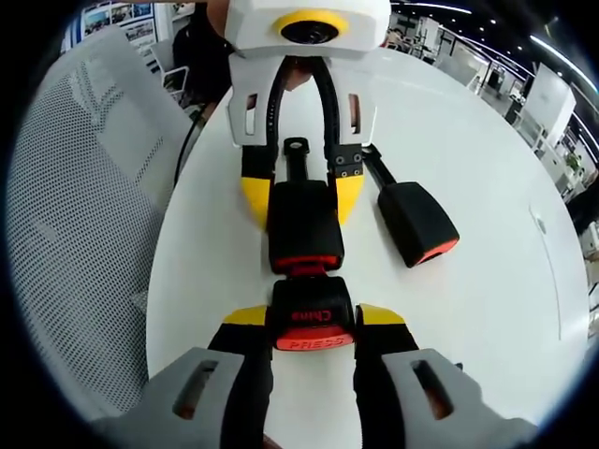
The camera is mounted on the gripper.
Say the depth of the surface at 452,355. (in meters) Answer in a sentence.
Seen from the camera, the surface at 452,355 lies at a depth of 0.109 m.
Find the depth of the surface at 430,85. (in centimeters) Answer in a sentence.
In camera coordinates, the surface at 430,85 has a depth of 40.9 cm.
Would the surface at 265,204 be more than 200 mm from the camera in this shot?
no
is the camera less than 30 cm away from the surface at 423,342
yes
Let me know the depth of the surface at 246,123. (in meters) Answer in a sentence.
The surface at 246,123 has a depth from the camera of 0.107 m.
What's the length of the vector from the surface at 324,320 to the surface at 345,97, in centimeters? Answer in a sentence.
distance from the surface at 324,320 to the surface at 345,97 is roughly 13.7 cm
